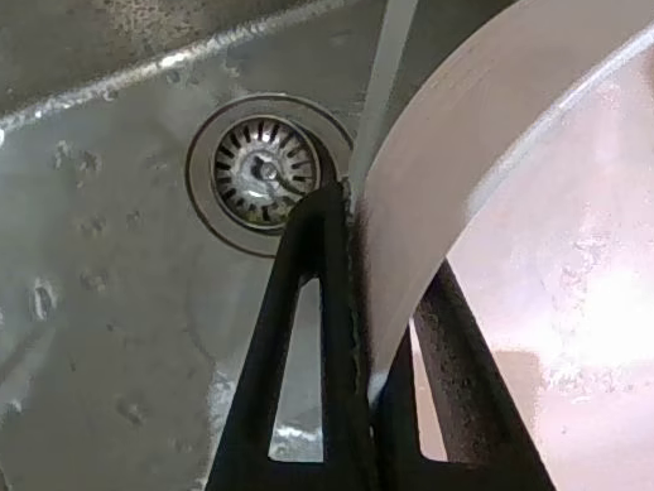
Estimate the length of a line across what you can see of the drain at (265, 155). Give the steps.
Physical span ~ 11.1 cm
Edge pixels: (207, 224), (310, 105)
Apparent span = sqrt((310 - 207)**2 + (224 - 105)**2) = 157 px
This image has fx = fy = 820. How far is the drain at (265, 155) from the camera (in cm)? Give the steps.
Depth = focal length * physical span / apparent span = 820 * 11.1 / 157 = 58.0 cm
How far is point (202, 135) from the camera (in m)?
0.559
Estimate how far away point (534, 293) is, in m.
0.171
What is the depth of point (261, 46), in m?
0.581
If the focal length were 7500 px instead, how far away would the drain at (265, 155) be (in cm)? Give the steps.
Depth = focal length * physical span / apparent span = 7500 * 11.1 / 157 = 530.3 cm
